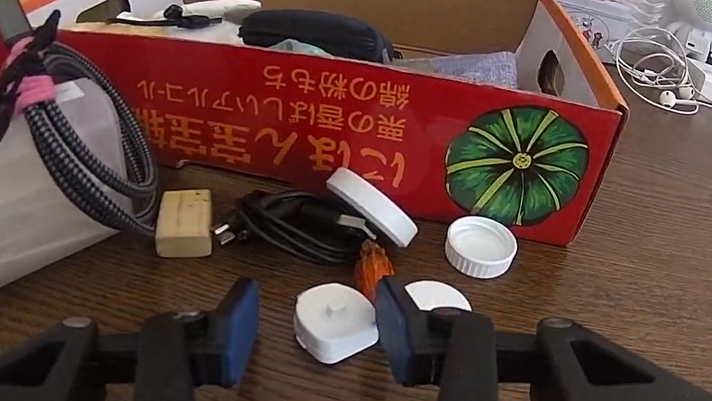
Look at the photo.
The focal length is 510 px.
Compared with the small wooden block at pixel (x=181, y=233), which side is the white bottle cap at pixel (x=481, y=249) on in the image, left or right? right
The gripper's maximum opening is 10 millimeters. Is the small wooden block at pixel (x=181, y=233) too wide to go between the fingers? yes
